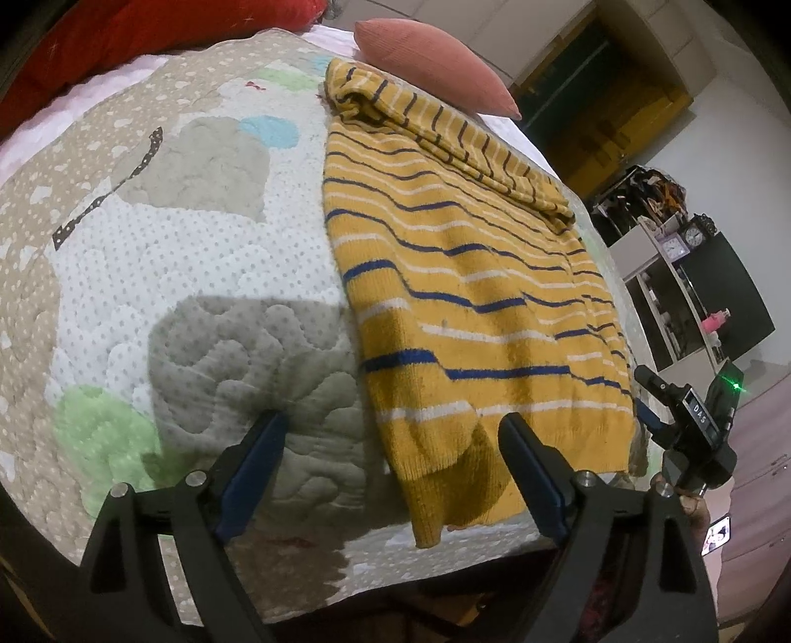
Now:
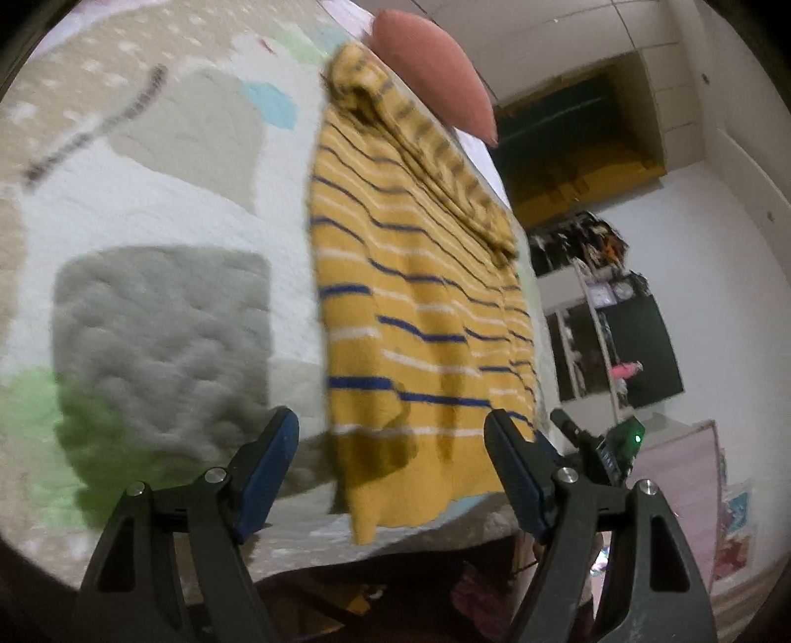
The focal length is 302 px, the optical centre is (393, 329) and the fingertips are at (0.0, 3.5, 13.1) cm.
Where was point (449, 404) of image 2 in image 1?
[520, 377]
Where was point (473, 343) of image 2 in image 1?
[540, 309]
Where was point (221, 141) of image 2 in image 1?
[225, 172]
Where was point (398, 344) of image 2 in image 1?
[444, 318]
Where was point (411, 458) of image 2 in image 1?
[474, 443]
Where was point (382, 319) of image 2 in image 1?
[420, 295]
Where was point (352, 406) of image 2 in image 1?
[391, 389]
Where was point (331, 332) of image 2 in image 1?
[358, 314]
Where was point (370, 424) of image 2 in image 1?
[413, 404]
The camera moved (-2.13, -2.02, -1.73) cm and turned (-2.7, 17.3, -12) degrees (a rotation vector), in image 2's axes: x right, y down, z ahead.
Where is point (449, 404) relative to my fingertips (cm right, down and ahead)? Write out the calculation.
Match in image 1: (520, 377)
Lens distortion: too large to triangulate
Depth: about 18.7 cm
Right of the camera: about 3.6 cm
Down from the camera: about 4.8 cm
From the fingertips = (right, down, depth) - fingertips = (3.6, 4.8, 18.7) - (0.0, 3.5, 13.1) = (3.6, 1.3, 5.6) cm
Between the fingers? no
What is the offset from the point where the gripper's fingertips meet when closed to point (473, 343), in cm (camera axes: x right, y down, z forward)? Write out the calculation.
Match in image 1: (540, 309)
Lens distortion: too large to triangulate
Depth: about 26.0 cm
Right of the camera: about 7.1 cm
Down from the camera: about 1.2 cm
From the fingertips = (right, down, depth) - fingertips = (7.1, 1.2, 26.0) - (0.0, 3.5, 13.1) = (7.1, -2.3, 12.9) cm
Between the fingers? no
